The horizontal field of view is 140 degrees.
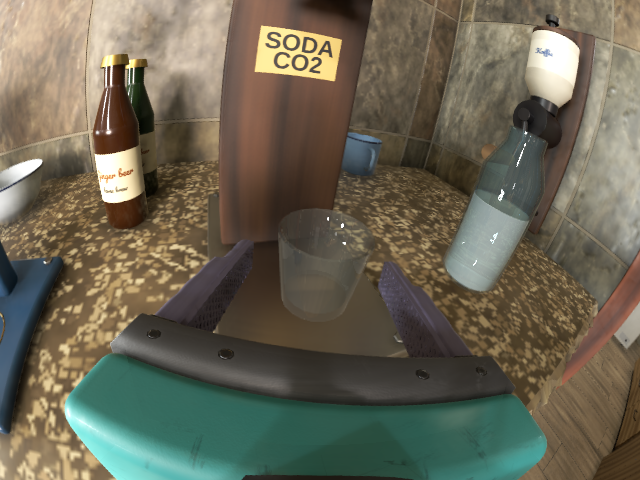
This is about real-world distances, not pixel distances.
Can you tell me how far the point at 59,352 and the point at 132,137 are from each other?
23.2 cm

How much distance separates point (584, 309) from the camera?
0.264 m

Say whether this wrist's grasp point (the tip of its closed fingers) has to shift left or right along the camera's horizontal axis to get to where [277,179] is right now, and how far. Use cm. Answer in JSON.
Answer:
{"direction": "left", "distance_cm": 3.8}

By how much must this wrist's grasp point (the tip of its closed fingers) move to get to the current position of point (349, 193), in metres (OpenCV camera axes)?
(0.054, -0.103, 0.251)

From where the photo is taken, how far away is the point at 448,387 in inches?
2.47

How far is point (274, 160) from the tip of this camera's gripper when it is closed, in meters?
0.101

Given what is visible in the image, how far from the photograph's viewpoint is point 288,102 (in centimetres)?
19.9

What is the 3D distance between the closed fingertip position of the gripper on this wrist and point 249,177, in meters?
0.100

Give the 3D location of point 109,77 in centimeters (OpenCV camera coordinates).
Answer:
(-22.6, -17.5, 17.7)

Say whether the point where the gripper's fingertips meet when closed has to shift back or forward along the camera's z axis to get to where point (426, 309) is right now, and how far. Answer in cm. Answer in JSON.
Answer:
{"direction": "back", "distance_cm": 7.5}

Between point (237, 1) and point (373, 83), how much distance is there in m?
0.484

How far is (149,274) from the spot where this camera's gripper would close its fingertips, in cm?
16.6

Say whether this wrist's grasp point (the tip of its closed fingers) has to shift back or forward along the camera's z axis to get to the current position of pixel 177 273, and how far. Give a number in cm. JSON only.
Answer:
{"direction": "forward", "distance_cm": 2.0}

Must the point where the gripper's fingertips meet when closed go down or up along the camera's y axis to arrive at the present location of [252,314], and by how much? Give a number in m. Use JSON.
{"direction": "down", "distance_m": 0.037}

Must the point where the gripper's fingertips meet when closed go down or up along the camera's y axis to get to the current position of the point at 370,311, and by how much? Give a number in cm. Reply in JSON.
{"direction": "down", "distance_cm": 4.1}

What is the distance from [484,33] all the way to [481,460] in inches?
31.49

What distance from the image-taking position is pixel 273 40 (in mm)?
163

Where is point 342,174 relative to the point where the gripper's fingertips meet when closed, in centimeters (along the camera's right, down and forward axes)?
(5.0, -16.0, 33.7)

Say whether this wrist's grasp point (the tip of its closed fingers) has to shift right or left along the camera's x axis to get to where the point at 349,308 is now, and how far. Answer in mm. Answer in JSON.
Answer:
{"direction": "right", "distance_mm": 27}

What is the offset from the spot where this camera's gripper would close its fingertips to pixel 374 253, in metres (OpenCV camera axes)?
(0.068, -0.004, 0.103)
